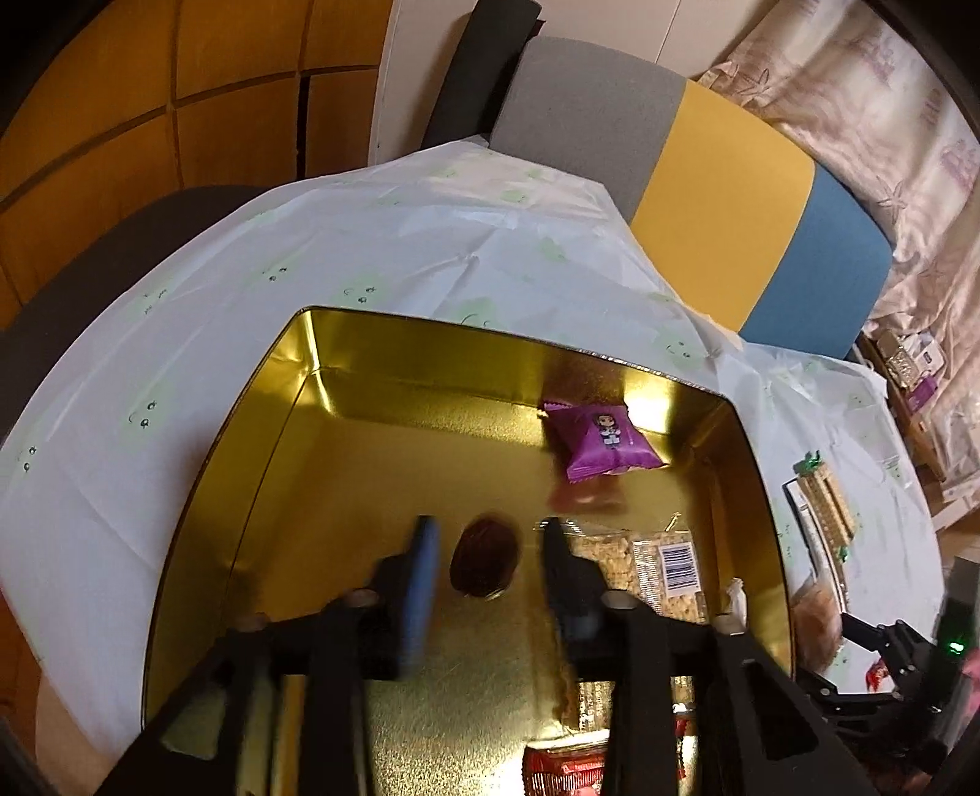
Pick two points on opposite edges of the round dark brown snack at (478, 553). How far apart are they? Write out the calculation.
True size ≈ 2.2 cm
Opposite edges: (457, 545), (516, 568)
Apparent size = √((516 - 457)² + (568 - 545)²) = 63 px
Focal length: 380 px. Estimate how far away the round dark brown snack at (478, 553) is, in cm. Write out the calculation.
Depth = focal length × true size / apparent size = 380 × 2.2 / 63 = 13.3 cm
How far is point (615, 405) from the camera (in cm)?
23.0
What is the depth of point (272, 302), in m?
0.253
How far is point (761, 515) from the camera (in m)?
0.169
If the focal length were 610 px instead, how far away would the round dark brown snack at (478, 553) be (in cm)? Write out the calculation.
Depth = focal length × true size / apparent size = 610 × 2.2 / 63 = 21.3 cm
